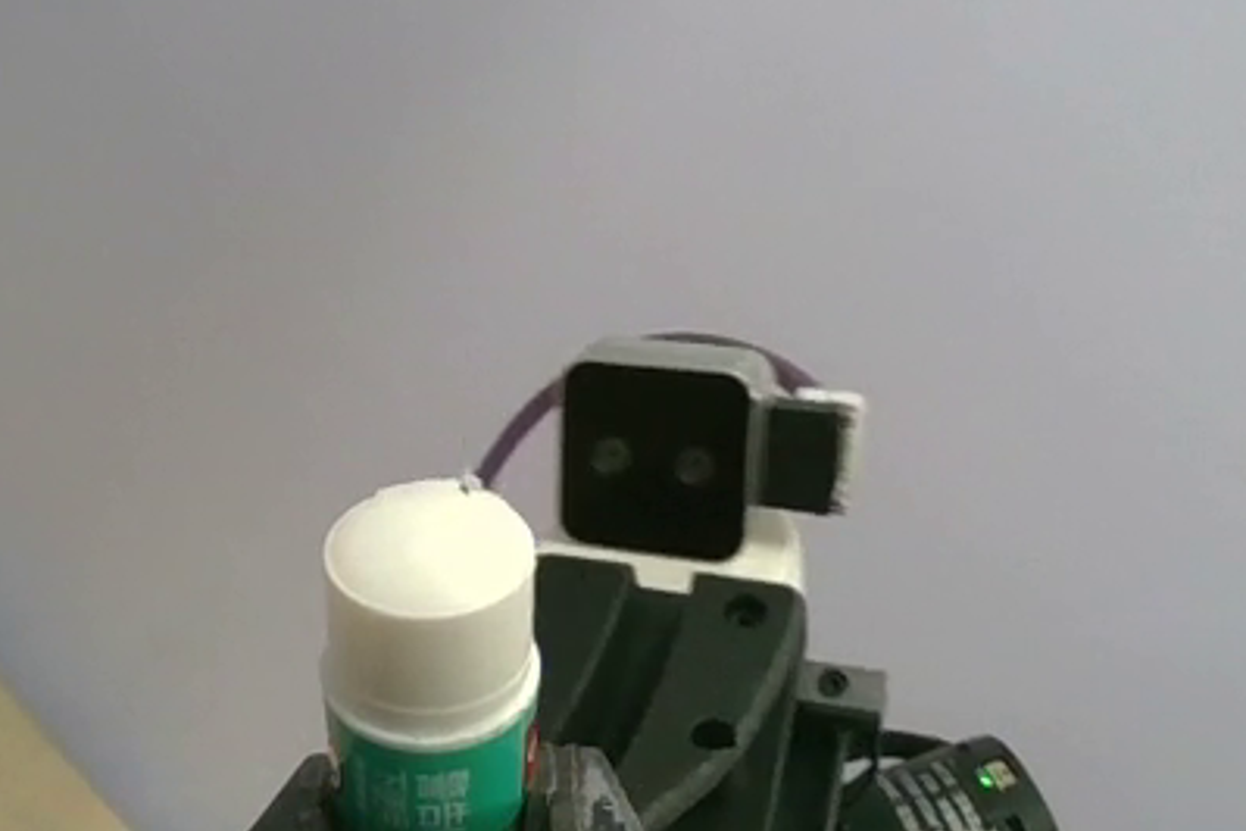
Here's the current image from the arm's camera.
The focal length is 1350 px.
1. Tell me the distance from the viewpoint to the white cap at 429,613.
About 4.1 inches
2. What's the white cap at 429,613's width?
About 0.6 inches
